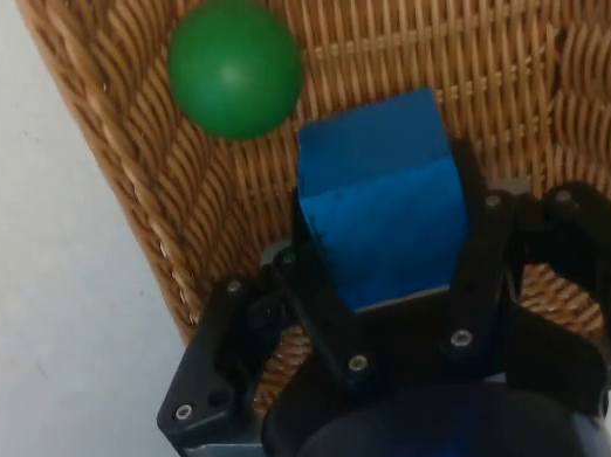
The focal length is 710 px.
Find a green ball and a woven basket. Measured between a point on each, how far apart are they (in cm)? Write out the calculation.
Green ball: pixel (234, 56), depth ≈ 21.1 cm
Woven basket: pixel (556, 85), depth ≈ 26.7 cm
Offset in the image plane ≈ 11.5 cm
Depth offset = 26.7 − 21.1 = 5.6 cm
Total distance = √(offset in the image plane² + depth offset²) = √(11.5² + 5.6²) = 12.8 cm
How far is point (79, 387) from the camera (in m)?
0.395
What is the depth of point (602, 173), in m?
0.271
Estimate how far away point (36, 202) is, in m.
0.310
